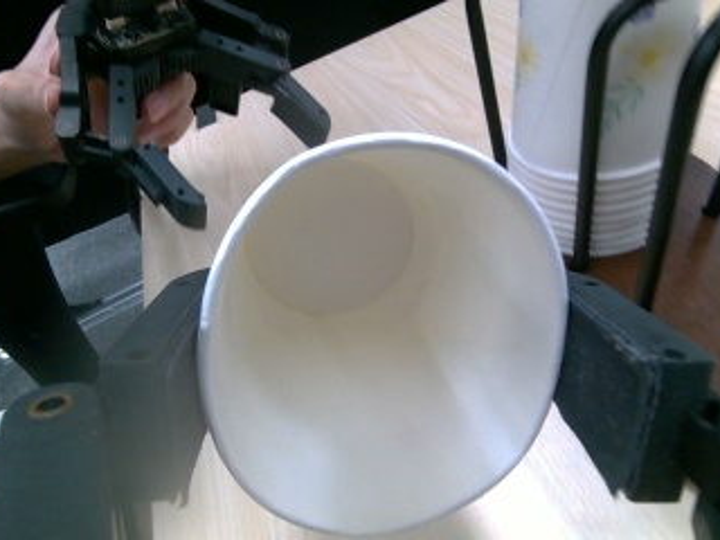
Of pixel (10, 127) and pixel (230, 34), which sits deeper in the scene?
Pixel (10, 127), by depth.

Which object lies further away from the lens, pixel (570, 25) or pixel (136, 255)?
I think pixel (136, 255).

I wonder if pixel (426, 156) is further away from the camera than pixel (70, 226).
No.

what is distance between pixel (570, 25) and pixel (426, 156)
Use mm. Roughly is fine.
The distance is about 115 mm.

Distance of pixel (707, 385) from the lens in mm? Roughly is fine.
The camera is 68 mm from pixel (707, 385).

For the log: distance between pixel (136, 255) and pixel (70, 226) in mm? Roughly is fine.
roughly 205 mm

